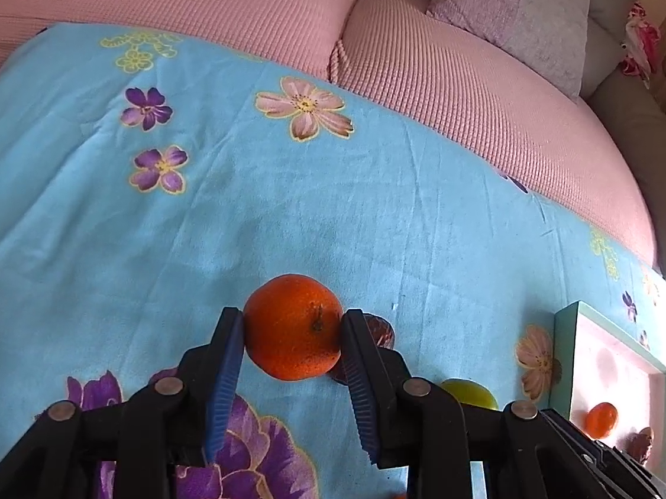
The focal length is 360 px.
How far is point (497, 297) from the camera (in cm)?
26.3
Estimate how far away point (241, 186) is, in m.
0.248
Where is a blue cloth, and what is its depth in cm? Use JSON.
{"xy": [39, 263], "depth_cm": 17.9}
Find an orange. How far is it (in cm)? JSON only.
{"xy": [293, 314], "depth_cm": 11.8}
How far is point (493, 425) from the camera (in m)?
0.067
